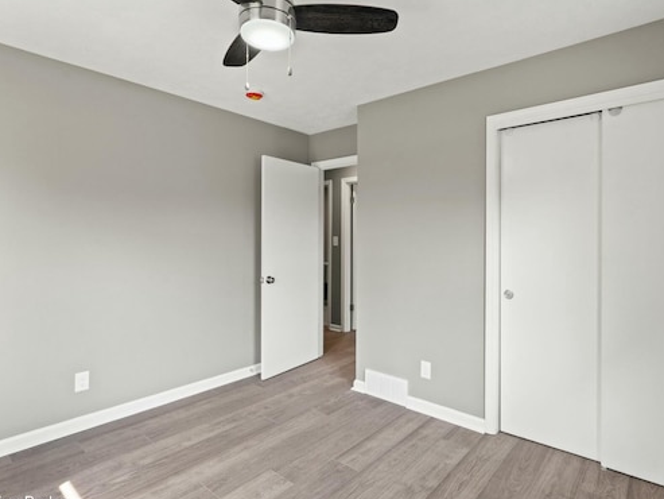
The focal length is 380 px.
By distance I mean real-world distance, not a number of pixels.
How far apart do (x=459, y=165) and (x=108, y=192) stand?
8.16 feet

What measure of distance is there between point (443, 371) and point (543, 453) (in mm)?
752

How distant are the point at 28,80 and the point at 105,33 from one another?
669 mm

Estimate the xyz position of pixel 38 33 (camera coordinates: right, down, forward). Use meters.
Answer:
(-1.63, -1.21, 2.19)

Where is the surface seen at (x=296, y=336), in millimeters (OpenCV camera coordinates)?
(-336, 853, 3828)

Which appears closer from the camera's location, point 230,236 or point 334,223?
point 230,236

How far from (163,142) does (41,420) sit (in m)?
2.04

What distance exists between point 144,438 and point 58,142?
1994 millimetres

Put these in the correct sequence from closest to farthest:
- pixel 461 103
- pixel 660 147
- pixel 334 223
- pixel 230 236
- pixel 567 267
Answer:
pixel 660 147
pixel 567 267
pixel 461 103
pixel 230 236
pixel 334 223

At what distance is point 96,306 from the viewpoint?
2739mm

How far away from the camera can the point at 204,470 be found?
2219 millimetres

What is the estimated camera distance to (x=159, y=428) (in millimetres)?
2713

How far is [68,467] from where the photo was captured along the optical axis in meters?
2.27

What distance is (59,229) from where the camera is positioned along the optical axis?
8.43ft

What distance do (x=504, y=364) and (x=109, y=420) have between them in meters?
2.76

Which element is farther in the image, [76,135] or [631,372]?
[76,135]

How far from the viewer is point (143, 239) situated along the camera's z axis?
2.96 meters

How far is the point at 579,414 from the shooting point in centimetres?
222

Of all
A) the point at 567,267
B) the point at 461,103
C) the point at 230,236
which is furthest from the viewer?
the point at 230,236

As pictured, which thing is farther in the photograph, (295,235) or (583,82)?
(295,235)

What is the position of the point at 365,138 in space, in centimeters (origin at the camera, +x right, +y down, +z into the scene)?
(29, -95, 322)

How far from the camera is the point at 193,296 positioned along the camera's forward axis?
10.7ft

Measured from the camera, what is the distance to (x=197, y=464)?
227cm
